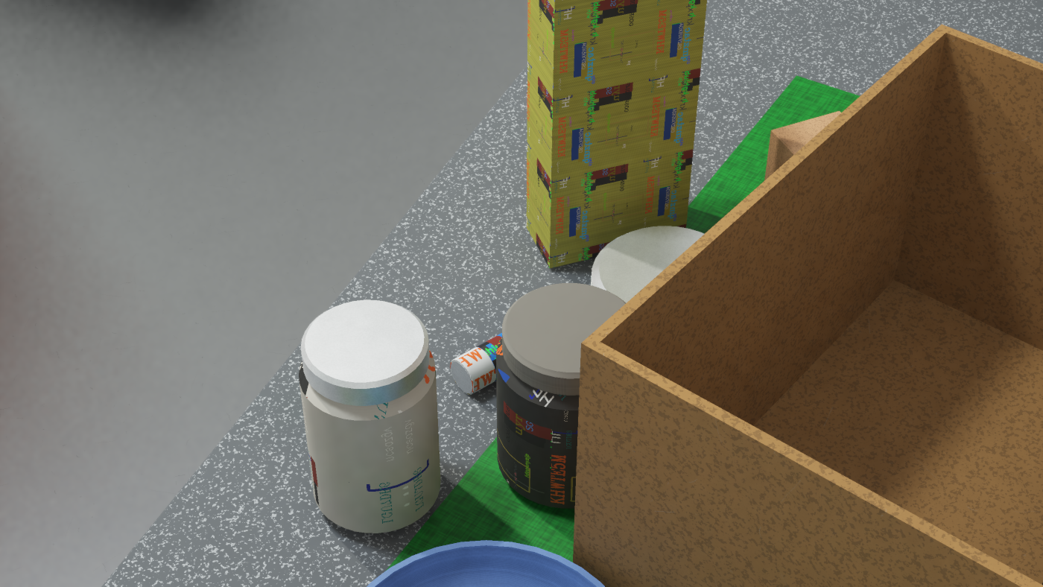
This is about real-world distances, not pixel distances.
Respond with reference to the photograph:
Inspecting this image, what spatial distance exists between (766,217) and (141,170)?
1417 millimetres

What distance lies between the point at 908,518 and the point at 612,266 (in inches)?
13.10

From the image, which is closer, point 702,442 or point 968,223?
point 702,442

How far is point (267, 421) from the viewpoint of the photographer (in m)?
0.858

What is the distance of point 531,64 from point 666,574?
310 mm

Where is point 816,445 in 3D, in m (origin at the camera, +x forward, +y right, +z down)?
(0.841, 0.152, 0.078)

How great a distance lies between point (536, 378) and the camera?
0.755m

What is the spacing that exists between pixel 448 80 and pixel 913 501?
4.730 feet

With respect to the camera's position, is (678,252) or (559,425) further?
(678,252)

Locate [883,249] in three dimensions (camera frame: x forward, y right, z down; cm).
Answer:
(89.5, 19.8, -2.4)

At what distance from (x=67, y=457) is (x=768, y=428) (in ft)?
3.349

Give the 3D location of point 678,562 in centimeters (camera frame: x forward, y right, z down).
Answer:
(69.5, 6.7, 11.4)

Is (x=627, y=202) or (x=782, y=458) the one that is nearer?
(x=782, y=458)

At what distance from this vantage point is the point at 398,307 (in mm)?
766

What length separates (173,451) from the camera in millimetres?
1681

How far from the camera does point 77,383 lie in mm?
1753

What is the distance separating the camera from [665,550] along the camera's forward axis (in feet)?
2.283

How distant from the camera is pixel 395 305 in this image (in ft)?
2.516

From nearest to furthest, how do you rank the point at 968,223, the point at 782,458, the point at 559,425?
the point at 782,458
the point at 559,425
the point at 968,223

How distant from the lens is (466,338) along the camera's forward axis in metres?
0.906

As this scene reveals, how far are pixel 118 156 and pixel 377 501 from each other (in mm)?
1370

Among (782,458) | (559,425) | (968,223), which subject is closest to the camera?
(782,458)

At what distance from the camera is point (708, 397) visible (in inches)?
30.72
